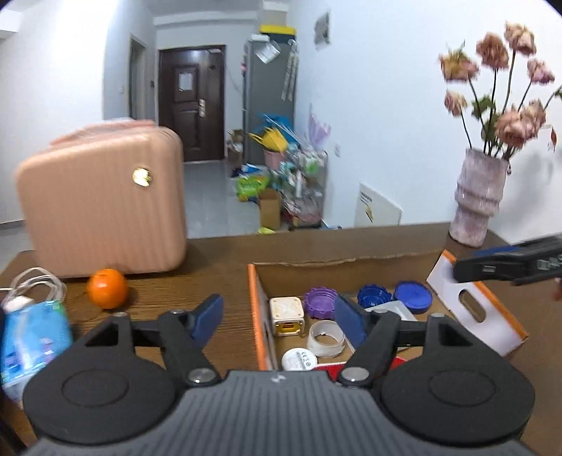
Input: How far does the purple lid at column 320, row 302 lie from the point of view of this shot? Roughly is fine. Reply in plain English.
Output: Roughly 35 cm.
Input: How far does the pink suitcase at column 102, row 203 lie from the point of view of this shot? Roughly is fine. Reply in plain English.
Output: Roughly 32 cm.
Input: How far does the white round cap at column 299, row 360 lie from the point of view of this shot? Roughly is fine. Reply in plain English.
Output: Roughly 27 cm.
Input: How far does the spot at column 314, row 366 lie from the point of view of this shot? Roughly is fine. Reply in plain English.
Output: Roughly 26 cm.
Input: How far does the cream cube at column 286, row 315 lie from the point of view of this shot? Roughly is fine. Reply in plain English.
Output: Roughly 31 cm.
